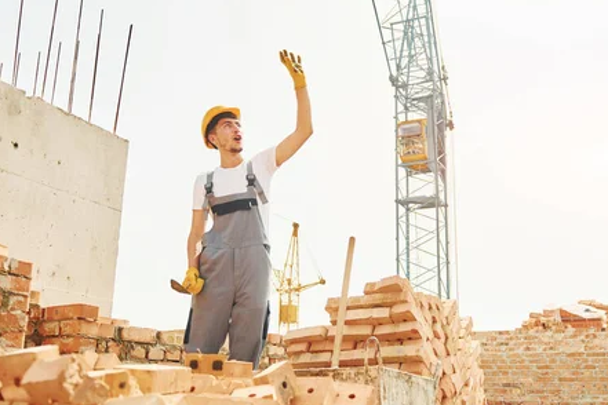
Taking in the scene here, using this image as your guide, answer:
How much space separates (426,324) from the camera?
15.9 feet

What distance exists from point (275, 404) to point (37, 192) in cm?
434

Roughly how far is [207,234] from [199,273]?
0.69 ft

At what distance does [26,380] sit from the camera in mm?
1715

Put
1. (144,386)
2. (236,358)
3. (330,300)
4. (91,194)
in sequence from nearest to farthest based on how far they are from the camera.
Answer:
(144,386)
(236,358)
(330,300)
(91,194)

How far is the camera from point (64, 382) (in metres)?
1.66

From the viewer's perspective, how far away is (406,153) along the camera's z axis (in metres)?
21.2

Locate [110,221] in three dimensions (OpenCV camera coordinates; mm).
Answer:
(-1881, 184, 6373)

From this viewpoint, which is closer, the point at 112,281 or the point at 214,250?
the point at 214,250

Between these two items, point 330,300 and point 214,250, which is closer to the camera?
point 214,250

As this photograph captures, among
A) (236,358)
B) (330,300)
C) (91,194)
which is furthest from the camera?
(91,194)

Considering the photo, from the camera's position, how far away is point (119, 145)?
258 inches

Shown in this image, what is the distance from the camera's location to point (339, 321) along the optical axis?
3560 mm

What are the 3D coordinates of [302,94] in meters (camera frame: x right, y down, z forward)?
(-0.01, -0.59, 3.53)

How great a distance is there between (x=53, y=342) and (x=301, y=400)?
1.99m

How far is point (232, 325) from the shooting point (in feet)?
10.9

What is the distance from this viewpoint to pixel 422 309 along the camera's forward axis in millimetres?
4962

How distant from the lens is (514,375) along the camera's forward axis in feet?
31.9

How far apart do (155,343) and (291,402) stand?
77.3 inches

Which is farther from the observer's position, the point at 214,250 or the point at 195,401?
the point at 214,250

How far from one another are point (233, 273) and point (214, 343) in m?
0.38

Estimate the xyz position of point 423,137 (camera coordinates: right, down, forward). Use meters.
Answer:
(4.01, -2.19, 21.15)

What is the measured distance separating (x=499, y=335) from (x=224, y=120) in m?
8.32
